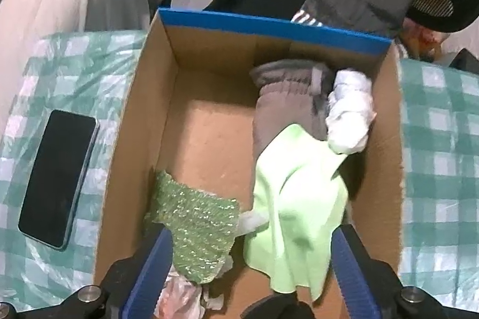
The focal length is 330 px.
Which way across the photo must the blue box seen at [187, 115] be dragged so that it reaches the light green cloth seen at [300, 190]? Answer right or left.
Right.
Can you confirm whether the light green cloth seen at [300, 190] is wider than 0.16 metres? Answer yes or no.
No.
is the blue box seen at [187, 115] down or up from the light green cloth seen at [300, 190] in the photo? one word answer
Up.
